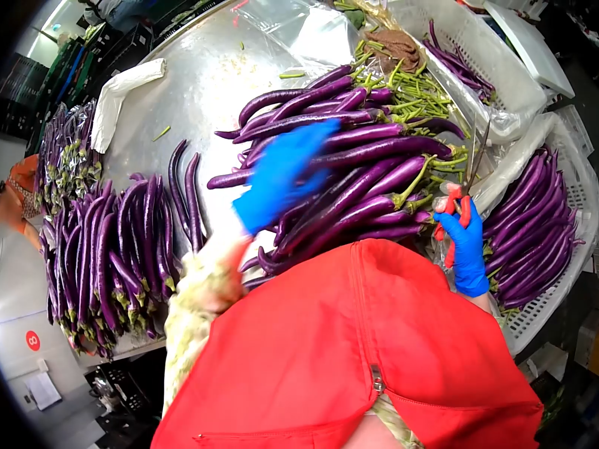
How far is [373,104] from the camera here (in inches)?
16.04

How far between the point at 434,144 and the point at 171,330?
1.639 ft

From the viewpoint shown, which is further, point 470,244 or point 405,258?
point 405,258

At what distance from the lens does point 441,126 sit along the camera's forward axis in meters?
0.43

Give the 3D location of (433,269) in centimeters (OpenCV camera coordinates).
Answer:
(21.0, 7.2, 31.3)

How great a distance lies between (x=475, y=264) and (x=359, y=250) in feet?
0.58

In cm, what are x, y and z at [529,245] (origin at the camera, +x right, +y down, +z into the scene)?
(58.5, 5.5, 36.2)

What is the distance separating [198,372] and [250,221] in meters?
0.19

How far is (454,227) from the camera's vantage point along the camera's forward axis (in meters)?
0.26

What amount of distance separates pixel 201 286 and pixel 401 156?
0.37 metres

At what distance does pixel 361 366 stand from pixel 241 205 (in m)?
0.23

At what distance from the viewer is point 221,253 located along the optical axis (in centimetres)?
29.2

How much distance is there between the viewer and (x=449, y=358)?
0.14 m

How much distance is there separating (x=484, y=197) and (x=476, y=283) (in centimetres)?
19.4

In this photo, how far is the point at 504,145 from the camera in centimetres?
41.6

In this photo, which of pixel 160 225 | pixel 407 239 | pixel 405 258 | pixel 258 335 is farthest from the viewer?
pixel 407 239

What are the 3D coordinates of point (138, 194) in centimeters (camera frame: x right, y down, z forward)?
(-43.9, -7.9, 50.7)

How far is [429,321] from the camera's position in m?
0.18

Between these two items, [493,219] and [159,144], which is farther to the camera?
[159,144]

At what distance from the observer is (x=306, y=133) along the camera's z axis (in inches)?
11.10

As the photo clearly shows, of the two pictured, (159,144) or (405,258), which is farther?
(159,144)

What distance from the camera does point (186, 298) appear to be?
28.4cm

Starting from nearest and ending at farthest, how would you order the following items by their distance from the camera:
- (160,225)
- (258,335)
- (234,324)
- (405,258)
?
1. (258,335)
2. (234,324)
3. (405,258)
4. (160,225)
